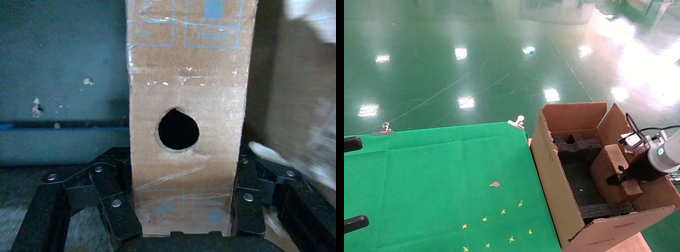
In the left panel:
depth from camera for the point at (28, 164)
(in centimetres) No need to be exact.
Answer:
24 centimetres
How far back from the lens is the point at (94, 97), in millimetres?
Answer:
249 millimetres
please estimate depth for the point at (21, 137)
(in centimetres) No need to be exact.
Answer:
23 centimetres
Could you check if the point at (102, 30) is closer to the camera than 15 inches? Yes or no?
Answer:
yes
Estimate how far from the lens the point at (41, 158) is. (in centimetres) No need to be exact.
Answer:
24 centimetres
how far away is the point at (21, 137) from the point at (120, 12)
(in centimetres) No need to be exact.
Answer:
16 centimetres
